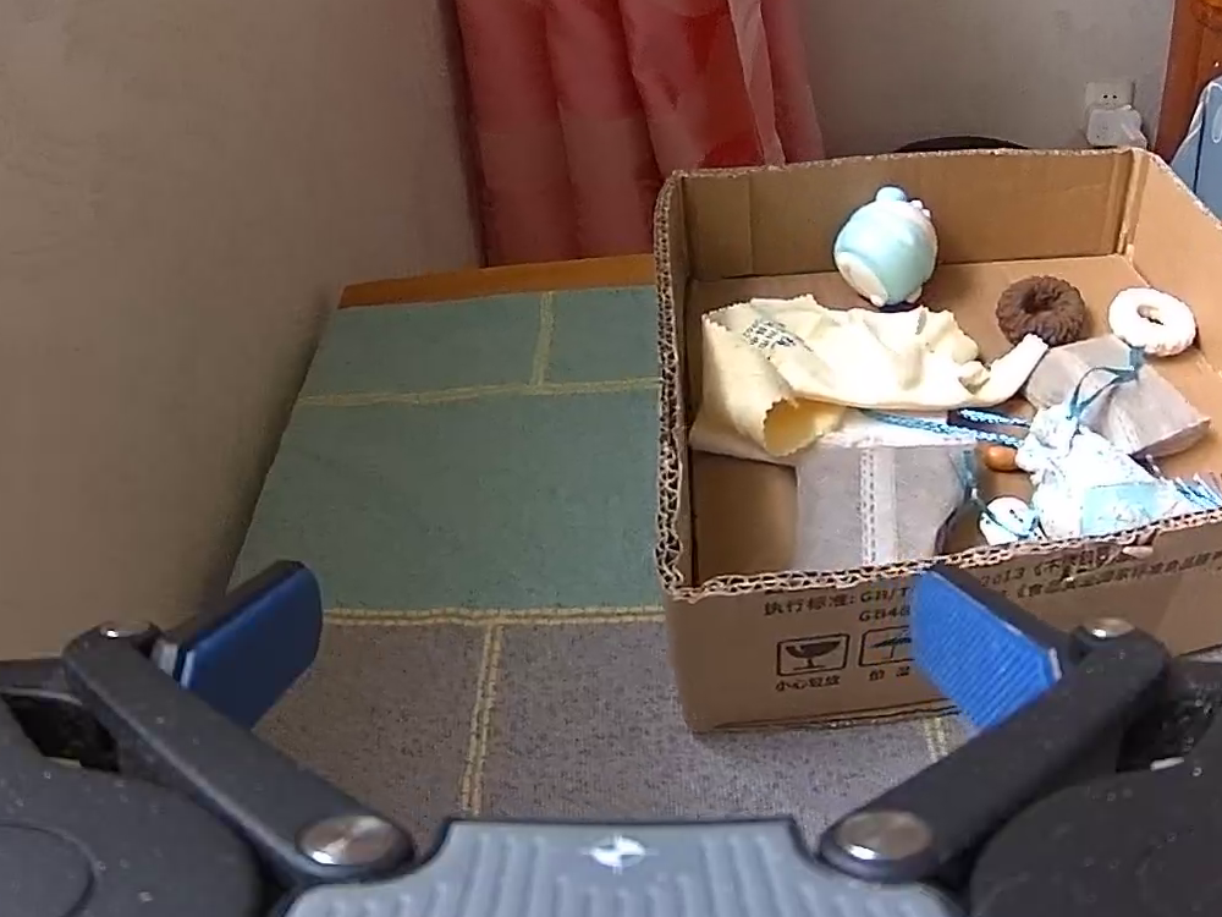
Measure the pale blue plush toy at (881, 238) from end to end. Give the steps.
True span ~ 4.8 cm
Endpoints: (853, 210), (926, 283)
Apparent span = sqrt((926 - 853)**2 + (283 - 210)**2) = 103 px
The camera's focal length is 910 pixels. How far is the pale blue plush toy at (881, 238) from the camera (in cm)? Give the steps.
Distance from the camera = focal length * true span / apparent span = 910 * 4.8 / 103 = 42.4 cm
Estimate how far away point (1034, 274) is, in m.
0.44
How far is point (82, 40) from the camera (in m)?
0.28
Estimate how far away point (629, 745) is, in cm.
28.0
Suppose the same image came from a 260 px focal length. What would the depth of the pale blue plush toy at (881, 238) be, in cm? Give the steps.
Distance from the camera = focal length * true span / apparent span = 260 * 4.8 / 103 = 12.1 cm
